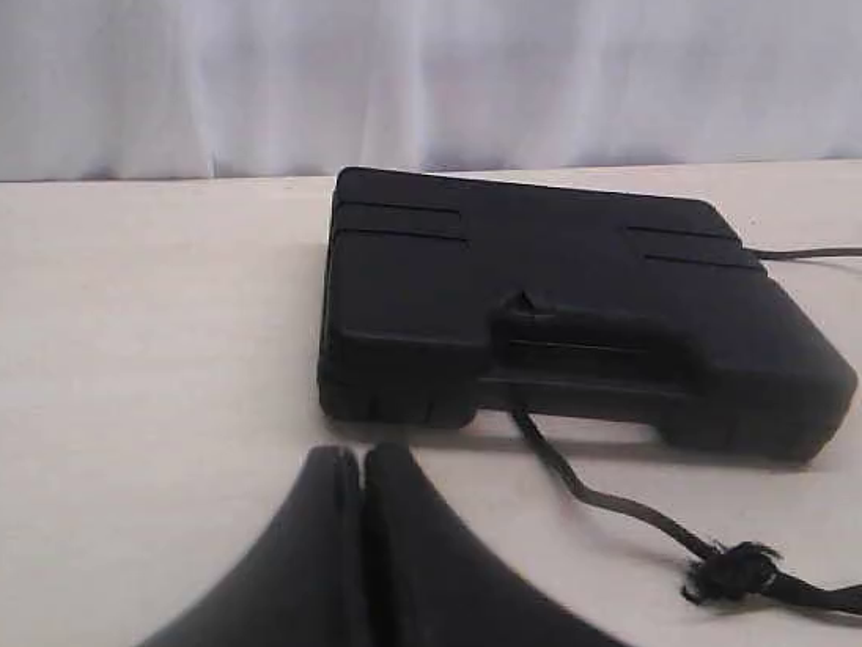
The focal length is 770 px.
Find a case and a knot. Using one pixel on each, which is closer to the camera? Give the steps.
Case: pixel (562, 303), depth ≈ 39.8 cm
Knot: pixel (736, 570), depth ≈ 32.9 cm
Comparison: 32.9 < 39.8
Closer to the camera: knot
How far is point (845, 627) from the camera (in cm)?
32.5
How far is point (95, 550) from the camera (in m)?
0.33
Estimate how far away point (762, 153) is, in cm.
78.5
